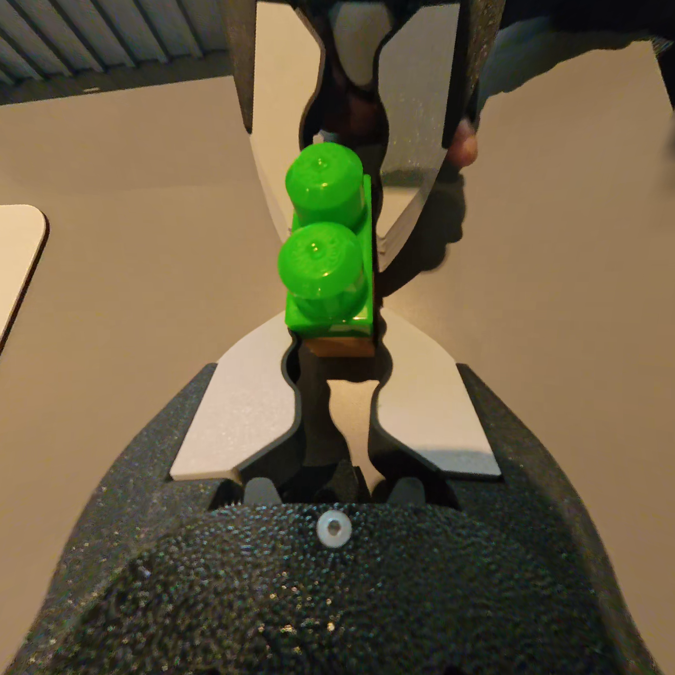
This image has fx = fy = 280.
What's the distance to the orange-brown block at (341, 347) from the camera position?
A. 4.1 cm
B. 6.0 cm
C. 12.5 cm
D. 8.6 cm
C.
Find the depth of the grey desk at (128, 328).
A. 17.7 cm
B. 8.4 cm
A.
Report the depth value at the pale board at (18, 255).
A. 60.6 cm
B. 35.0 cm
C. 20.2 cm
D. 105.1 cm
C.
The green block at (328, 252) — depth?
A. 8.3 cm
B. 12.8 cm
A.
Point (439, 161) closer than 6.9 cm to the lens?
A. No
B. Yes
A.
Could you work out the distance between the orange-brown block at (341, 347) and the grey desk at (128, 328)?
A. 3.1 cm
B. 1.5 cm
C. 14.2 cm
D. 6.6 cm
C.
